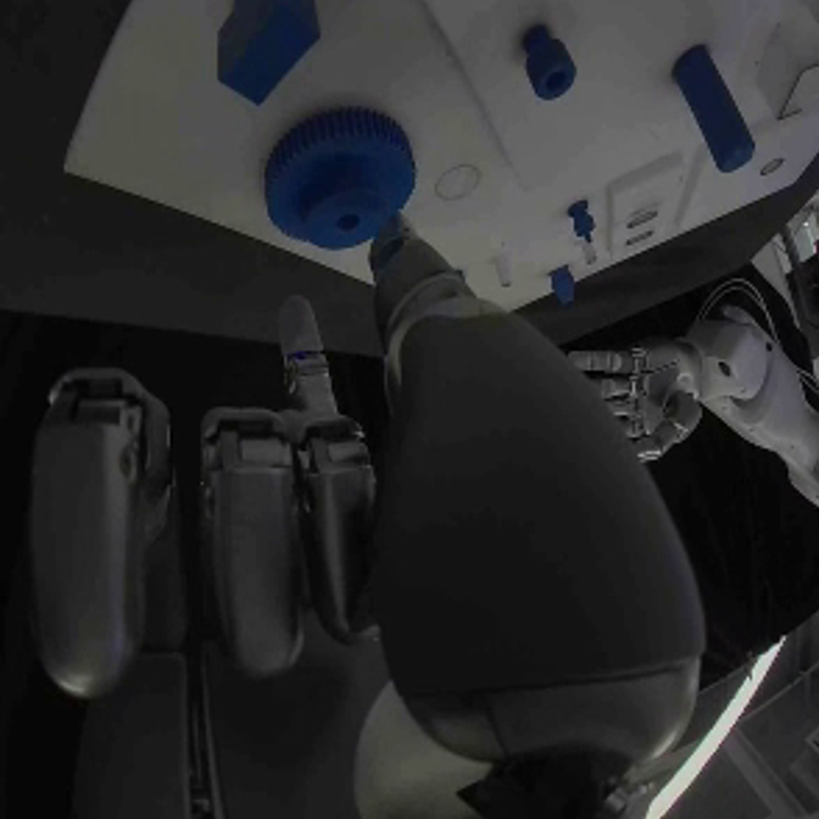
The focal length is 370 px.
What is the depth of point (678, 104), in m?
0.117
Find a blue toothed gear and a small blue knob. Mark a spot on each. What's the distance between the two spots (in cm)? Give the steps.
Blue toothed gear: pixel (332, 179), depth ≈ 12.4 cm
Small blue knob: pixel (552, 73), depth ≈ 8.7 cm
Gap in the image plane ≈ 6.8 cm
Depth gap = 12.4 − 8.7 = 3.7 cm
Distance = √(gap in the image plane² + depth gap²) = √(6.8² + 3.7²) = 7.7 cm
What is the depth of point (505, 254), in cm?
26.2
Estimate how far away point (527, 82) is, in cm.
10.6
